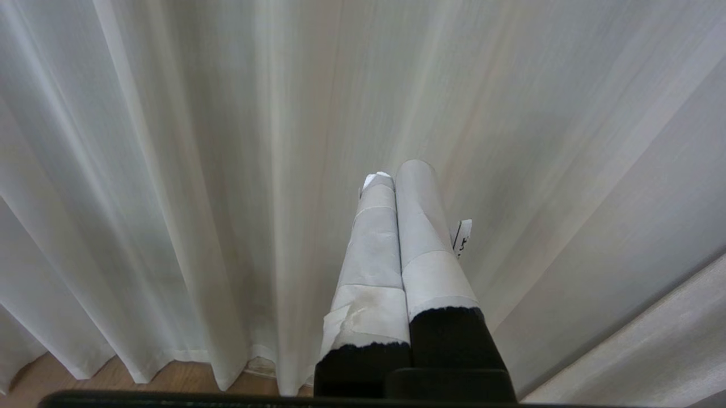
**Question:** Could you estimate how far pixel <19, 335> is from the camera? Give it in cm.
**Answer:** I'd estimate 88.4 cm.

